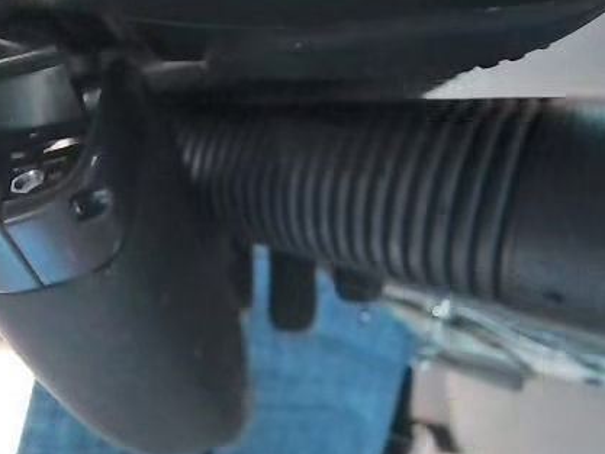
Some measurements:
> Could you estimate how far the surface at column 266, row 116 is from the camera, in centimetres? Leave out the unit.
7.4
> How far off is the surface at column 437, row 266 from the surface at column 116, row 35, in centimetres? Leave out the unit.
5.5
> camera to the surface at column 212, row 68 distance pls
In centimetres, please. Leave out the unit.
6.7
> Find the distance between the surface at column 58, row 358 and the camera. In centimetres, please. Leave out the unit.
6.6
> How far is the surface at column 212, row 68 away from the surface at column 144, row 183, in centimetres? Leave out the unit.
2.1
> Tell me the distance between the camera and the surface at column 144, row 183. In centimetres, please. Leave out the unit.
6.2
